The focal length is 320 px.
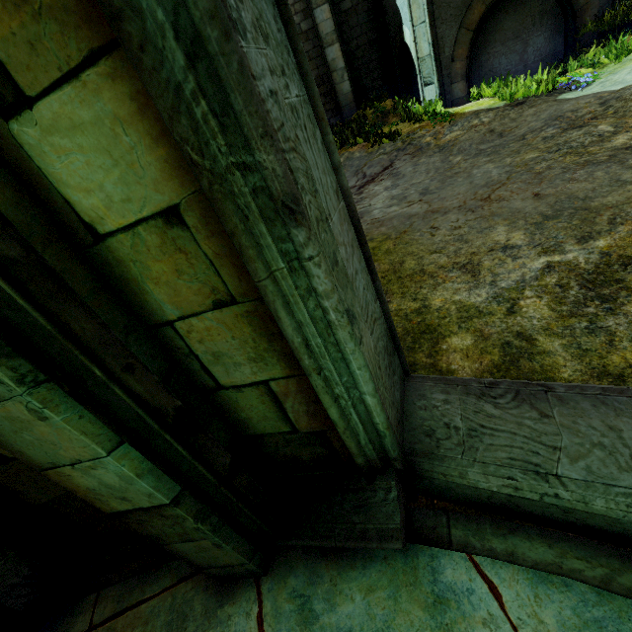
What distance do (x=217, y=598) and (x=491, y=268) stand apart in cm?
355

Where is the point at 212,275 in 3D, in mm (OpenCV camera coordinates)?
(-362, -144, 1108)

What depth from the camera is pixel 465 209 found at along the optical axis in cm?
432

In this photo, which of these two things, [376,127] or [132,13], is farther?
[376,127]

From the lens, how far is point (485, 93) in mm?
7852

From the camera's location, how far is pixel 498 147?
5.80m

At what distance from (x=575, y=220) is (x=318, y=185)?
11.5 feet

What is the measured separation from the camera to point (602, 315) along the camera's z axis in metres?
2.41

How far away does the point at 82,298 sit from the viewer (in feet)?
3.46

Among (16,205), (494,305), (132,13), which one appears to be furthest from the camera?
(494,305)

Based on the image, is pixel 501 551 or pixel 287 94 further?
pixel 501 551

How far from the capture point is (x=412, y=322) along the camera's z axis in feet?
10.3

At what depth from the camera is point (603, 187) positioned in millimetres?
3557

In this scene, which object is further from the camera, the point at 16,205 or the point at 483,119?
the point at 483,119

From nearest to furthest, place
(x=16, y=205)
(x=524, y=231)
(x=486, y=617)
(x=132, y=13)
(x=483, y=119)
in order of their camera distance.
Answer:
(x=132, y=13)
(x=16, y=205)
(x=486, y=617)
(x=524, y=231)
(x=483, y=119)

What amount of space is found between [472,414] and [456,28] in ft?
34.5

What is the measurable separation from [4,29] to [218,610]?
256 cm

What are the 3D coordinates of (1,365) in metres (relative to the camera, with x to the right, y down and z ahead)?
(-0.90, 0.14, 0.91)

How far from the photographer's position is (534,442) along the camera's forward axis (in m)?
1.61

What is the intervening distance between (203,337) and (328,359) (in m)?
0.52

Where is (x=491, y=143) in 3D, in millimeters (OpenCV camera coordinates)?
(3397, -3340, 6125)

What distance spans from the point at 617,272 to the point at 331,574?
10.4ft

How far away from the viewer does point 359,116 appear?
11.5 m
